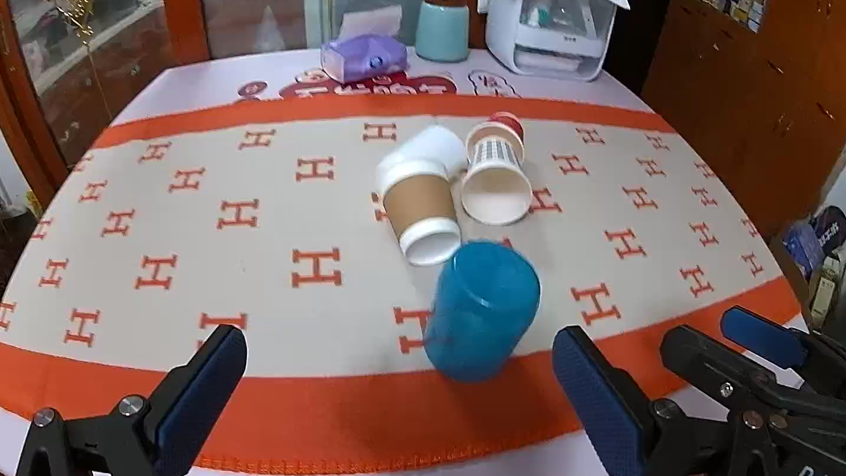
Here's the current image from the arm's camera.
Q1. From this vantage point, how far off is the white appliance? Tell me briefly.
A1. 59.2cm, roughly.

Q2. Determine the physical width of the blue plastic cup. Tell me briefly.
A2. I'd put it at 6.3cm.

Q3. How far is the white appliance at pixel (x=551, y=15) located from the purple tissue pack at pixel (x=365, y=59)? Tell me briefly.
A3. Roughly 38.8cm.

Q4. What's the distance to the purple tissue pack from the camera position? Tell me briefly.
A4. About 59.0cm.

